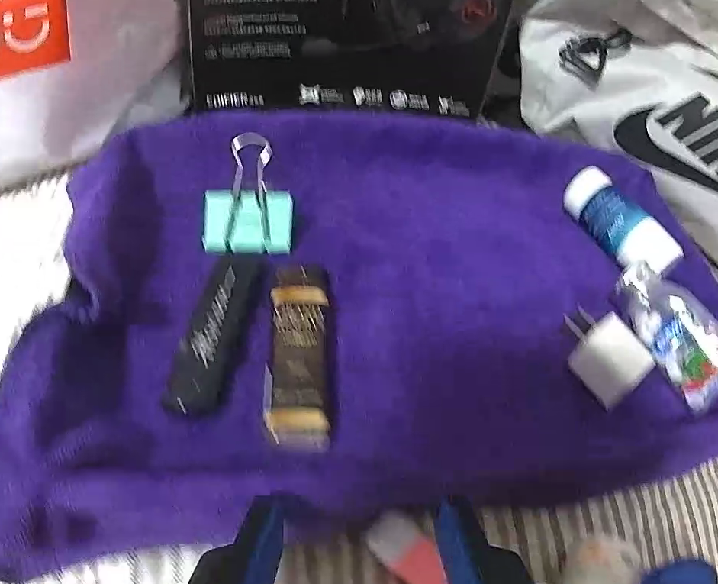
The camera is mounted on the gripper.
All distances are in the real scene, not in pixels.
Question: What's the as-the-crow-flies distance from the spot at pixel column 146, row 155 to the spot at pixel column 386, row 282? A rough figure will do. Reply in plain English.
Answer: About 151 mm apart.

Question: Estimate how far from the lens the spot at pixel column 230, row 555 is. A rough figure will do. Reply in plain English.
Answer: Roughly 82 mm from the viewpoint.

Question: Please verify whether the lens is less than 480 mm from the spot at pixel column 532, row 370. (yes/no)
Answer: yes

Question: What's the depth to the spot at pixel column 359, row 176? A rough figure will do. Reply in plain English.
Answer: It's about 267 mm away.

Question: camera to the spot at pixel column 230, row 114 distance pls
A rough figure will do. Reply in plain English.
Answer: About 248 mm.

Question: Given the spot at pixel column 554, row 182 and the spot at pixel column 386, row 282, return the one closer to the camera. Reply in plain English.
Answer: Closer: the spot at pixel column 386, row 282

Question: Now find how far the spot at pixel column 532, row 370 is from the spot at pixel column 230, row 555. A rough figure will do. Reply in plain English.
Answer: About 156 mm, straight-line.

